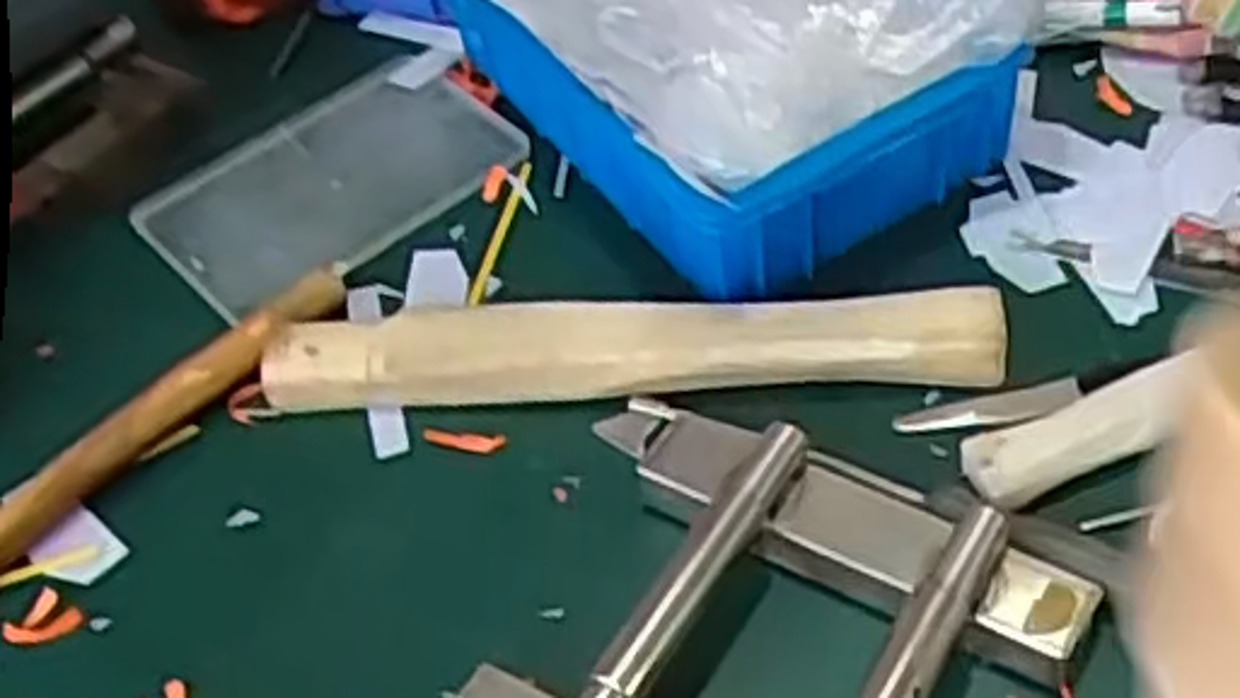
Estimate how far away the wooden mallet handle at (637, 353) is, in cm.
66.1
